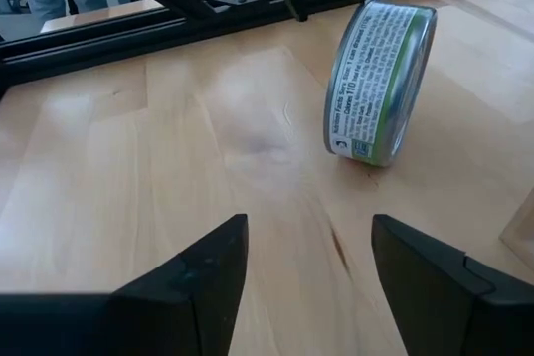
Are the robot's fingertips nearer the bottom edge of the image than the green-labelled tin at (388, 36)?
yes
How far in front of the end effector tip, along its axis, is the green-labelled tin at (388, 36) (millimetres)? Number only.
69
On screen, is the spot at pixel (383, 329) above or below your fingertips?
below
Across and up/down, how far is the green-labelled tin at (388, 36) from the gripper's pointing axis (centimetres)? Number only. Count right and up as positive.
[+4.0, +6.4]
